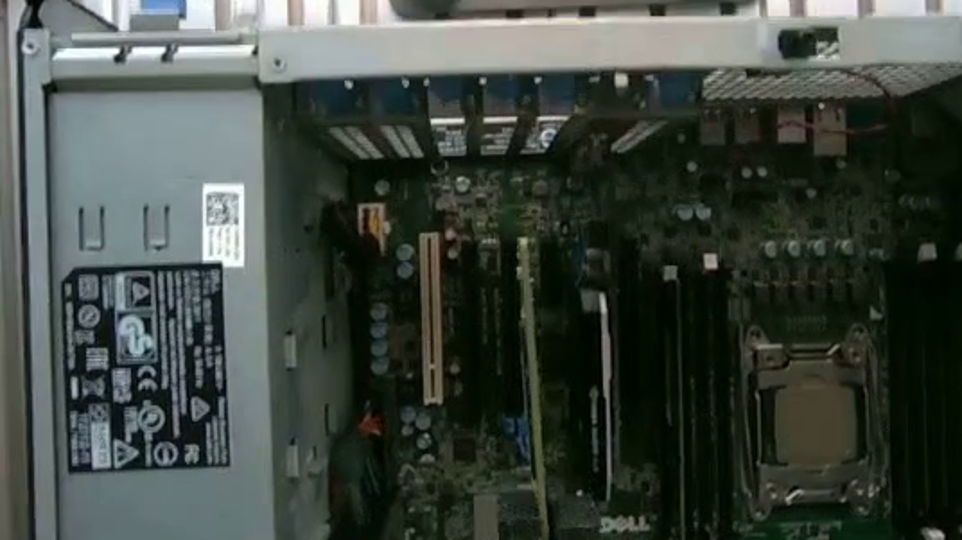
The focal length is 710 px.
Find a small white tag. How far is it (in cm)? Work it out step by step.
Pixel: (225, 221)
Opposite edges: (224, 183), (224, 264)
Span in pixels = 264 - 183 = 81 px
True span ≈ 2.5 cm
Depth = focal length × true span / span in pixels = 710 × 2.5 / 81 = 21.9 cm
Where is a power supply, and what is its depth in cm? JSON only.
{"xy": [146, 356], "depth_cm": 22.0}
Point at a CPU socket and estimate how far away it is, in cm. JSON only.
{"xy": [812, 417], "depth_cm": 36.9}
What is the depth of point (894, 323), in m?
0.377
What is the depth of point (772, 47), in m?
0.223
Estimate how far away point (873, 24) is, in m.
0.225
